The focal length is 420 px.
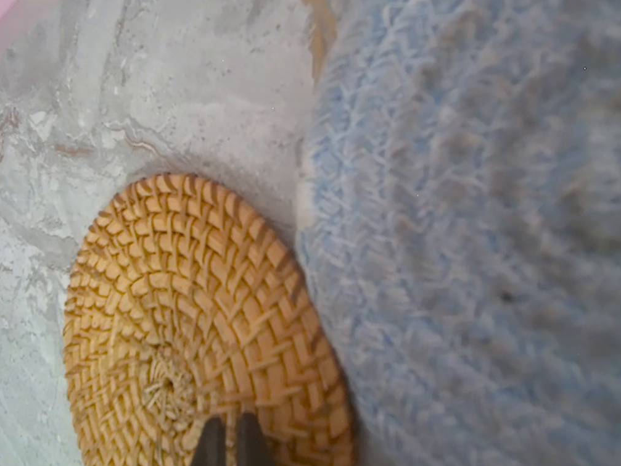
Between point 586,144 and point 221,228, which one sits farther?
point 221,228

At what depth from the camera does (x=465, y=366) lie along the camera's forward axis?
0.08 meters

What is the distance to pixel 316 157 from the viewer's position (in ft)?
0.29

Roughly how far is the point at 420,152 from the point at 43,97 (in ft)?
0.51

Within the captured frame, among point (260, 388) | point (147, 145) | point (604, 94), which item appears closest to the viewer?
point (604, 94)

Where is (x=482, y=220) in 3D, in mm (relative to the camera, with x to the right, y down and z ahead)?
(26, -2, 74)

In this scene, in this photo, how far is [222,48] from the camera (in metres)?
0.11

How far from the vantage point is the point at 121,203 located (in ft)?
0.39

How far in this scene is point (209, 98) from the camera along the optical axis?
0.11 metres

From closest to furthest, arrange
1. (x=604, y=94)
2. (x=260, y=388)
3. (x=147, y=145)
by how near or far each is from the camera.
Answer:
1. (x=604, y=94)
2. (x=260, y=388)
3. (x=147, y=145)

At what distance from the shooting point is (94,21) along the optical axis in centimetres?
13.3

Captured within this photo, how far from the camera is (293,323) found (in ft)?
0.30

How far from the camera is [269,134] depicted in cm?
10.0

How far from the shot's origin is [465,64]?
7.3cm

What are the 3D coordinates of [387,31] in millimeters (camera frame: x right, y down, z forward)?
(13, -35, 78)

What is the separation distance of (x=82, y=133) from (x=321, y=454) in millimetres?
125

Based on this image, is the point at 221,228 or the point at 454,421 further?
the point at 221,228

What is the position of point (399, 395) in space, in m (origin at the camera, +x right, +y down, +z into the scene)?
(0.015, 0.027, 0.082)

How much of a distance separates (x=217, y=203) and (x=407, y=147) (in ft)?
0.15

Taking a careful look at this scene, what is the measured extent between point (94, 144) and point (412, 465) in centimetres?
12.8

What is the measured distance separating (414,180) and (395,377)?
0.03 meters

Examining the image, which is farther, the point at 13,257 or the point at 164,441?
the point at 13,257

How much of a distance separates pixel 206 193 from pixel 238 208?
0.036 feet
